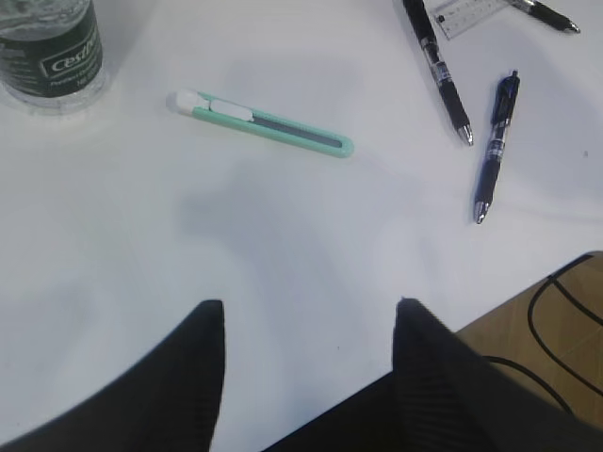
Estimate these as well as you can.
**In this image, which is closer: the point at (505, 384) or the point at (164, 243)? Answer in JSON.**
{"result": "point at (505, 384)"}

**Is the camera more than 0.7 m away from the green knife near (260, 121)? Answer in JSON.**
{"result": false}

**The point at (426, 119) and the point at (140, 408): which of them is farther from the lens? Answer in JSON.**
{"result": "point at (426, 119)"}

